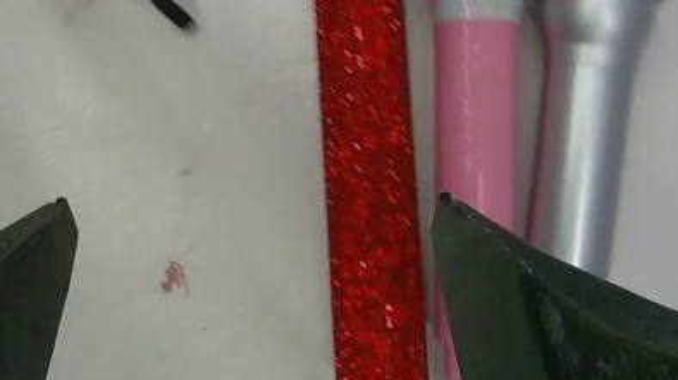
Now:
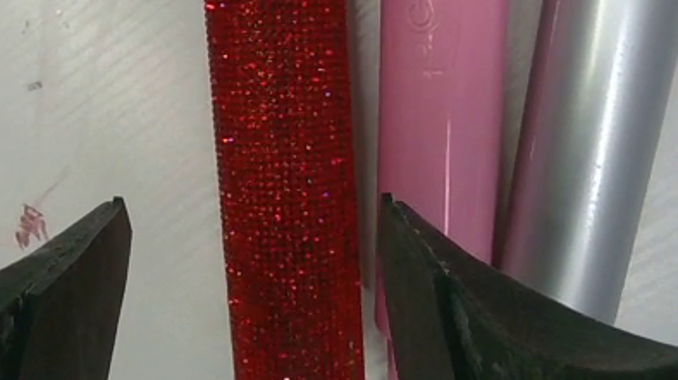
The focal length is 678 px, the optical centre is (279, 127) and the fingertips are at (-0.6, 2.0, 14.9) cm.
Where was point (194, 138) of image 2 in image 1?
[299, 212]
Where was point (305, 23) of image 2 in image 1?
[389, 131]
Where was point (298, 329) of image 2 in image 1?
[385, 336]
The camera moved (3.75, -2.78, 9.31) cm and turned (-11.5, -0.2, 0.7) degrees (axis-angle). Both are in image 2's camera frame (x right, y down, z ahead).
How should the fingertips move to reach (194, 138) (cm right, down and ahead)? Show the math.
Match in image 1: (299, 212)
Lens distortion: small
Without the rotation = (299, 212) rotated by (11.5, 0.2, -0.7) degrees = (301, 75)
Parallax in x = 301 - 194 = 107 px
Pixels from centre = 301 - 279 = 22 px
Depth = (focal length * move right - pixels from centre * move ahead) / parallax = (678 * 3.75 - 22 * 9.31) / 107 = (2542.5 - 204.82) / 107 = 2337.68 / 107 = 21.8 cm
Right of the camera = (x - centre x) * depth / focal length = (194 - 279) * 21.8 / 678 = -2.7 cm
Down from the camera = (y - centre y) * depth / focal length = (138 - 127) * 21.8 / 678 = 0.4 cm
Offset = (right, down, depth) - fingertips = (-2.7, 0.4, 21.8) - (-0.6, 2.0, 14.9) = (-2.1, -1.6, 6.9) cm
Would closing now pinch that exact spot? no
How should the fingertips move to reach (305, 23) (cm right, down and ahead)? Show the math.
Match in image 1: (389, 131)
Lens distortion: small
Without the rotation = (389, 131) rotated by (11.5, 0.2, -0.7) degrees = (393, -8)
Parallax in x = 393 - 305 = 88 px
Pixels from centre = 393 - 279 = 114 px
Depth = (focal length * move right - pixels from centre * move ahead) / parallax = (678 * 3.75 - 114 * 9.31) / 88 = (2542.5 - 1061.34) / 88 = 1481.16 / 88 = 16.8 cm
Right of the camera = (x - centre x) * depth / focal length = (305 - 279) * 16.8 / 678 = 0.6 cm
Down from the camera = (y - centre y) * depth / focal length = (23 - 127) * 16.8 / 678 = -2.6 cm
Offset = (right, down, depth) - fingertips = (0.6, -2.6, 16.8) - (-0.6, 2.0, 14.9) = (1.2, -4.6, 1.9) cm
Would closing now pinch that exact spot? no
